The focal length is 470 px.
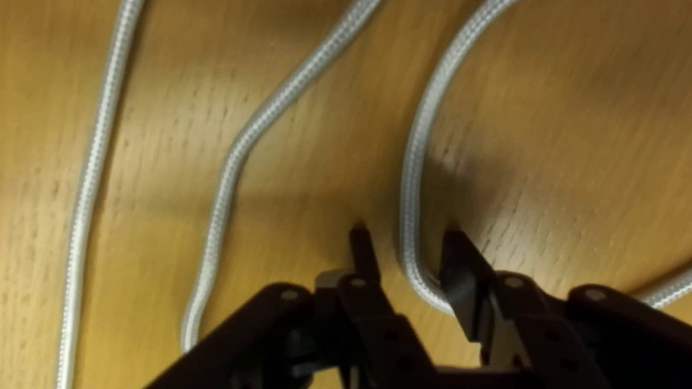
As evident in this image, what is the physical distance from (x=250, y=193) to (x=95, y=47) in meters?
0.069

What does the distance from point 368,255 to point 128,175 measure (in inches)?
3.48

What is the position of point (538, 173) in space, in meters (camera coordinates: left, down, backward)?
(-0.067, -0.007, -0.168)

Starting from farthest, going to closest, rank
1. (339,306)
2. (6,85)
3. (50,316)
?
(50,316), (6,85), (339,306)

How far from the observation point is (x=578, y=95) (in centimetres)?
16.1

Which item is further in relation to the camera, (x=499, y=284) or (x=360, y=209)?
(x=360, y=209)

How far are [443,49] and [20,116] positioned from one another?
0.142 metres

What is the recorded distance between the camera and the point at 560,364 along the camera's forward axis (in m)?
0.090

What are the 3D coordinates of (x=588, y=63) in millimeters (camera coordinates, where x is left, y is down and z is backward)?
(-78, -42, -157)

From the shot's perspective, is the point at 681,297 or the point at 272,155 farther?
the point at 681,297

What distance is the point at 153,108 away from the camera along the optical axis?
0.512 feet

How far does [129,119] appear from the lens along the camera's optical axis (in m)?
0.157

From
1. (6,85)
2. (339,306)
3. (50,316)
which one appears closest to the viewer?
(339,306)

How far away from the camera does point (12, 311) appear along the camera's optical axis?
17.6 centimetres

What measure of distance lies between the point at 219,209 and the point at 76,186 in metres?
0.051

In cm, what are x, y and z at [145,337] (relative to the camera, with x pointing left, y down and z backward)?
(7.9, 5.6, -18.2)

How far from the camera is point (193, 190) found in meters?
0.166

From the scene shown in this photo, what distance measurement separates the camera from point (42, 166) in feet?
0.524

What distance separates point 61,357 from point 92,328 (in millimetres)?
15

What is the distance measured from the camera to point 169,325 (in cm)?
18.1

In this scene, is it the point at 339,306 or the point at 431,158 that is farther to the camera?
the point at 431,158

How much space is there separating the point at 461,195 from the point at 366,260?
0.047 m

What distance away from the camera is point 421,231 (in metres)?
0.173
